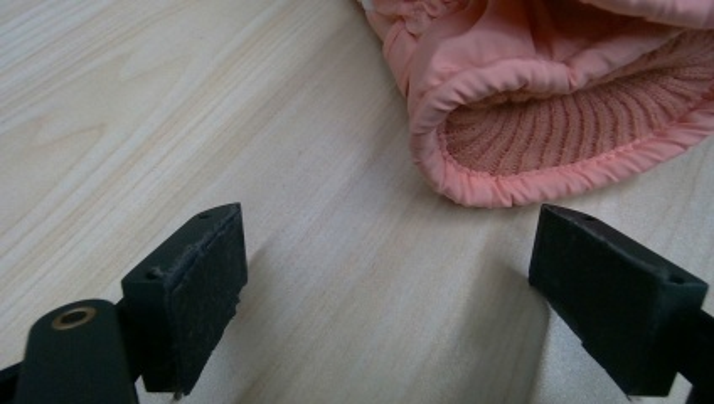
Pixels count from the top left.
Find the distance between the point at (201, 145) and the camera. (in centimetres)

12.5 centimeters

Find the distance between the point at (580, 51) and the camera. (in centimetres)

9.2 centimeters

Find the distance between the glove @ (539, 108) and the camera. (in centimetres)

11.0 centimeters

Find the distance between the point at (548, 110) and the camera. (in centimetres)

11.0 centimeters

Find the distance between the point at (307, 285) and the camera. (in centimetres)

10.4 centimeters

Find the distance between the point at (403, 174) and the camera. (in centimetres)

12.1 centimeters

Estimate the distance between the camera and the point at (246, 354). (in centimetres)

9.5 centimeters

